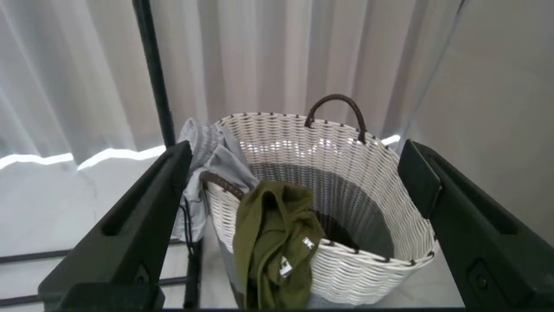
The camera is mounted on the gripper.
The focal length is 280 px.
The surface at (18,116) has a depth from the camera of 116.7 centimetres.
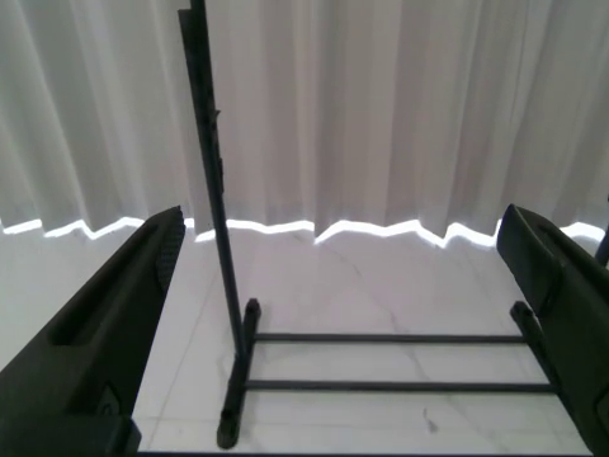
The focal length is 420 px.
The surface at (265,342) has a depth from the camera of 104.1 centimetres.
